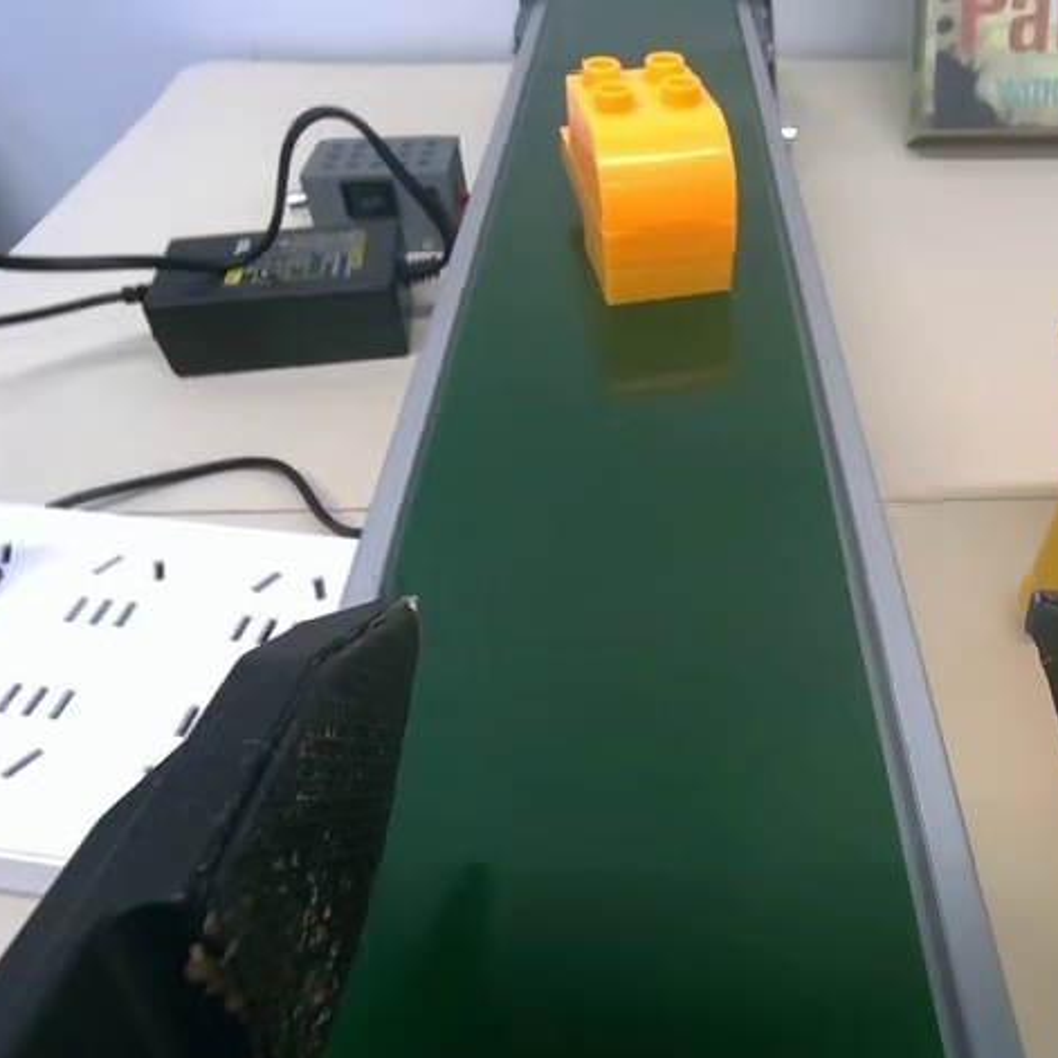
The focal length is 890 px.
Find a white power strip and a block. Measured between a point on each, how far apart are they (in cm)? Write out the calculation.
White power strip: at (73, 699), depth: about 19.7 cm
Block: at (650, 147), depth: about 20.4 cm
Gap in the image plane: about 18.2 cm
Depth gap = 20.4 - 19.7 = 0.7 cm
Total distance = sqrt(gap in the image plane^2 + depth gap^2) = sqrt(18.2^2 + 0.7^2) = 18.2 cm
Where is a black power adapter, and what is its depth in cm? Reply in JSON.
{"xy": [281, 322], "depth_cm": 32.0}
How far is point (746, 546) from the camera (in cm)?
16.3
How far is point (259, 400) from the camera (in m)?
0.319
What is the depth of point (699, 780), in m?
0.129
